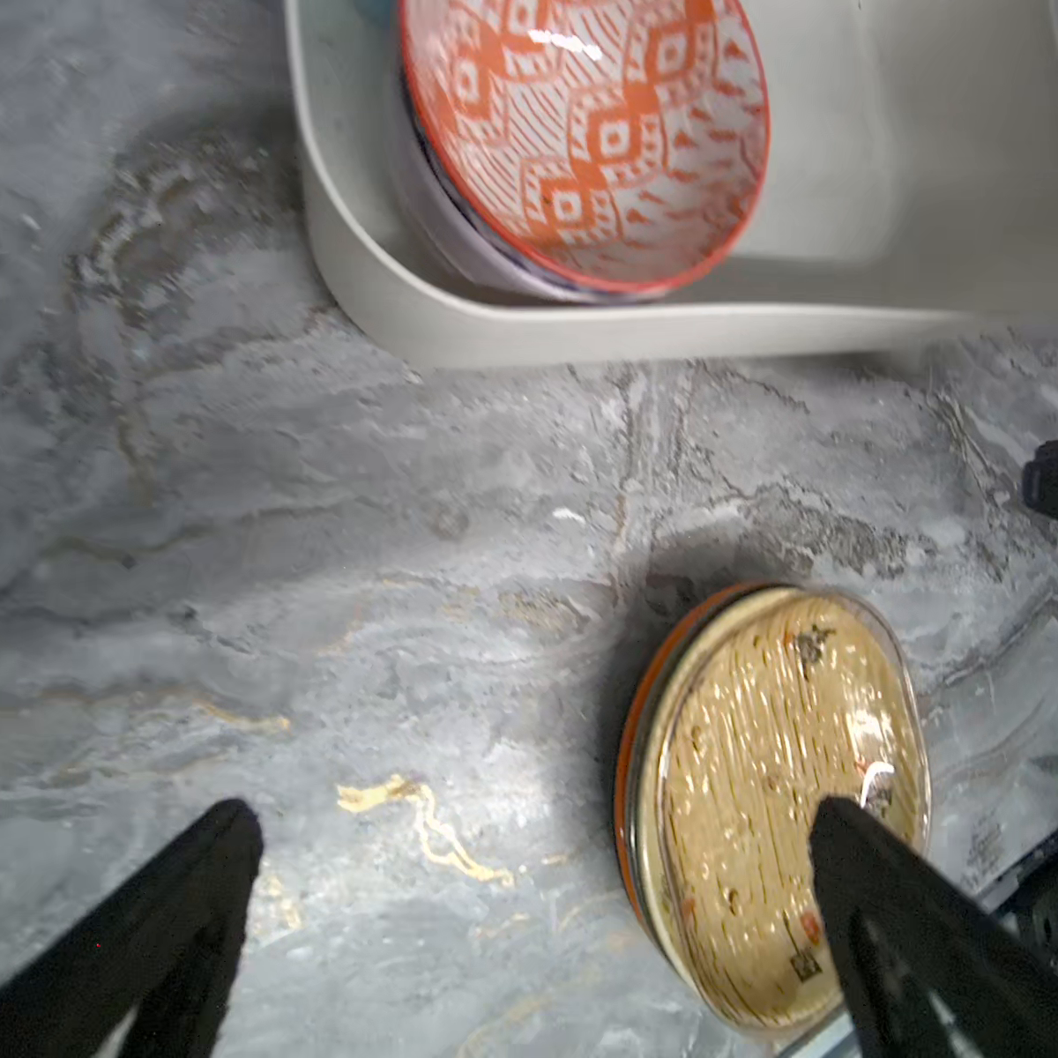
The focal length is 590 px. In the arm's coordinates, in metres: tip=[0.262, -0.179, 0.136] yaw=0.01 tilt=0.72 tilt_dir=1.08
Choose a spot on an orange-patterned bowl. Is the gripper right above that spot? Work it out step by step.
Orange-patterned bowl: at (585, 129)
Where the gripper would land: (391, 700)
Gap right in the image ≈ 0.055 m
Gap up in the image ≈ 0.193 m
Image right, in the arm's axes = (cos(yaw), sin(yaw)) = (cos(0.01), sin(0.01)) = (1.000, 0.010)
Image up, in the arm's axes = (-sin(yaw), cos(yaw)) = (-0.010, 1.000)
Move = gap right · image right + gap up · image up = 0.055 · (1.000, 0.010) + 0.193 · (-0.010, 1.000) = (0.053, 0.194) m
Goal = tip + move = (0.262, -0.179) + (0.053, 0.194) = (0.315, 0.015) m
Distance to move = √(0.053² + 0.194²) = 0.201 m
Lined up (within 0.02 m)? 0.201 ≥ 0.02, so no
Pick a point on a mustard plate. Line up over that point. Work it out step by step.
Mustard plate: at (760, 778)
Where the gripper would land: (391, 700)
Gap right in the image ≈ 0.147 m
Gap up in the image ≈ -0.035 m
Image right, in the arm's axes = (cos(yaw), sin(yaw)) = (cos(0.01), sin(0.01)) = (1.000, 0.010)
Image up, in the arm's axes = (-sin(yaw), cos(yaw)) = (-0.010, 1.000)
Move = gap right · image right + gap up · image up = 0.147 · (1.000, 0.010) + (-0.035) · (-0.010, 1.000) = (0.147, -0.034) m
Goal = tip + move = (0.262, -0.179) + (0.147, -0.034) = (0.409, -0.213) m
Distance to move = √(0.147² + (-0.034)²) = 0.151 m
Already lined up (within 0.02 m)? 0.151 ≥ 0.02, so no
